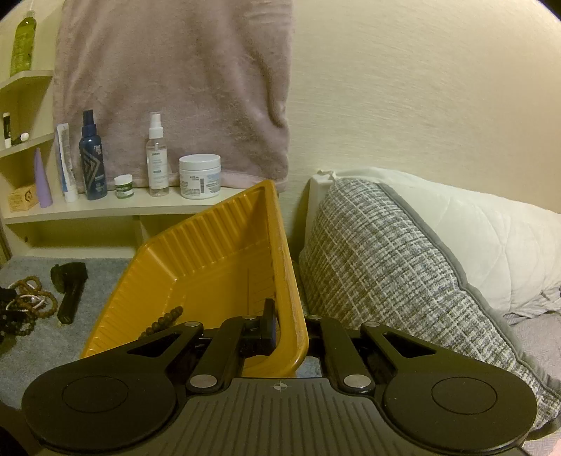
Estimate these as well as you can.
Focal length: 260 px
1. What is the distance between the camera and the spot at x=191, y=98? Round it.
35cm
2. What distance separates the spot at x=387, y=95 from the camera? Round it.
42cm
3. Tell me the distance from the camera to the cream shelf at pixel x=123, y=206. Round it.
34cm
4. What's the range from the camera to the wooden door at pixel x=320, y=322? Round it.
I don't see any wooden door in this image.
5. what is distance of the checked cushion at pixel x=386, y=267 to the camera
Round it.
23cm
